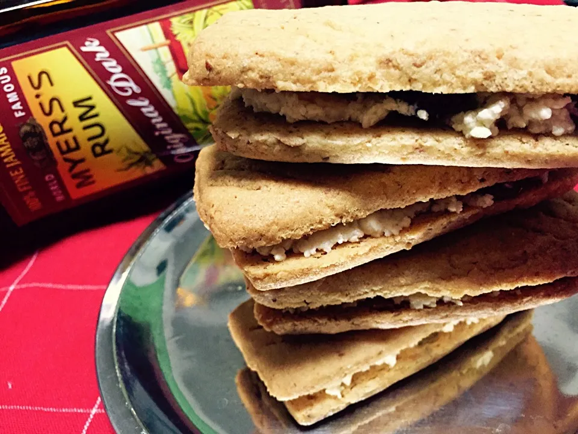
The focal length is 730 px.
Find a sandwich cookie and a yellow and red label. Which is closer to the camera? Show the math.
Sandwich cookie: pixel (341, 360), depth ≈ 18.1 cm
Yellow and red label: pixel (82, 124), depth ≈ 23.3 cm
Comparison: 18.1 < 23.3
Closer: sandwich cookie
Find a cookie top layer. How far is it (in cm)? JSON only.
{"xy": [317, 194], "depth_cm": 15.8}
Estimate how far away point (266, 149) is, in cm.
15.7
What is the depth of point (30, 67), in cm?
22.3
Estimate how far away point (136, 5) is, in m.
0.23
